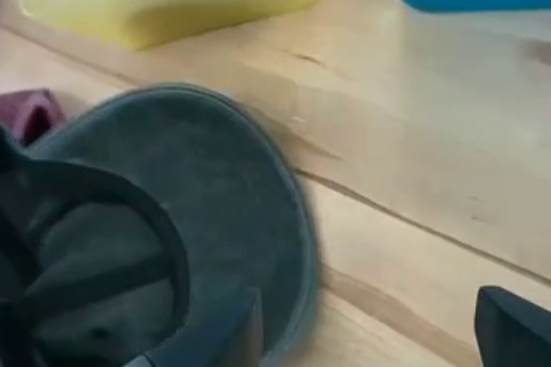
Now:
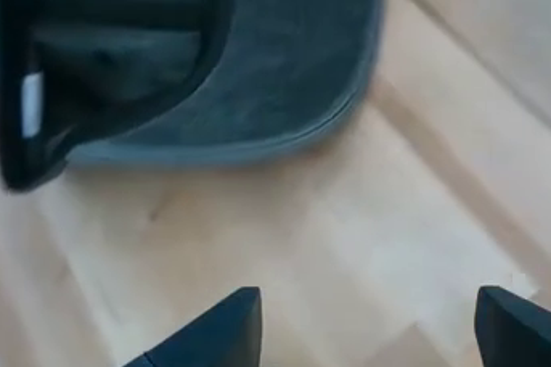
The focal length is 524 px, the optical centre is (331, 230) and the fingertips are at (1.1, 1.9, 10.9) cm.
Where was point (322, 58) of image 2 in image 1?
[272, 268]
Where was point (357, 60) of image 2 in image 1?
[302, 258]
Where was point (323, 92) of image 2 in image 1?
[284, 299]
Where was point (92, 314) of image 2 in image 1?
out of view
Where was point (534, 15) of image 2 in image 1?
[431, 164]
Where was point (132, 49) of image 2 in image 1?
[117, 315]
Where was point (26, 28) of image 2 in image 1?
[28, 334]
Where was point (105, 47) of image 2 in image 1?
[95, 324]
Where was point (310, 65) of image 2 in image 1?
[265, 277]
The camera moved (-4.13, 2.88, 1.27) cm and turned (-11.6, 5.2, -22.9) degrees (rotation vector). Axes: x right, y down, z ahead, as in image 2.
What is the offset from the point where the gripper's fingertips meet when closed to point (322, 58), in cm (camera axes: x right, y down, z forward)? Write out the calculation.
Same point in image 1: (272, 268)
Lens distortion: small
Without the rotation = (272, 268) rotated by (11.6, -5.2, 22.9) degrees = (234, 128)
Parallax in x = 234 - 322 = -88 px
Pixels from centre = 234 - 331 = -97 px
Depth = (focal length * move right - pixels from centre * move ahead) / parallax = (524 * (-4.13) - (-97) * 1.27) / (-88) = (-2164.12 - (-123.19)) / (-88) = -2040.93 / (-88) = 23.2 cm
Right of the camera = (x - centre x) * depth / focal length = (322 - 331) * 23.2 / 524 = -0.4 cm
Down from the camera = (y - centre y) * depth / focal length = (58 - 230) * 23.2 / 524 = -7.6 cm
From the fingertips = (right, down, depth) - fingertips = (-0.4, -7.6, 23.2) - (1.1, 1.9, 10.9) = (-1.5, -9.5, 12.3) cm
Would closing now pinch that exact spot? no
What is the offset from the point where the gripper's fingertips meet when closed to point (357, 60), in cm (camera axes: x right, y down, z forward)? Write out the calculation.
Same point in image 1: (302, 258)
Lens distortion: small
Without the rotation = (302, 258) rotated by (11.6, -5.2, 22.9) degrees = (267, 130)
Parallax in x = 267 - 357 = -90 px
Pixels from centre = 267 - 331 = -64 px
Depth = (focal length * move right - pixels from centre * move ahead) / parallax = (524 * (-4.13) - (-64) * 1.27) / (-90) = (-2164.12 - (-81.28)) / (-90) = -2082.84 / (-90) = 23.1 cm
Right of the camera = (x - centre x) * depth / focal length = (357 - 331) * 23.1 / 524 = 1.1 cm
Down from the camera = (y - centre y) * depth / focal length = (60 - 230) * 23.1 / 524 = -7.5 cm
From the fingertips = (right, down, depth) - fingertips = (1.1, -7.5, 23.1) - (1.1, 1.9, 10.9) = (0.0, -9.4, 12.2) cm
Would closing now pinch that exact spot? no
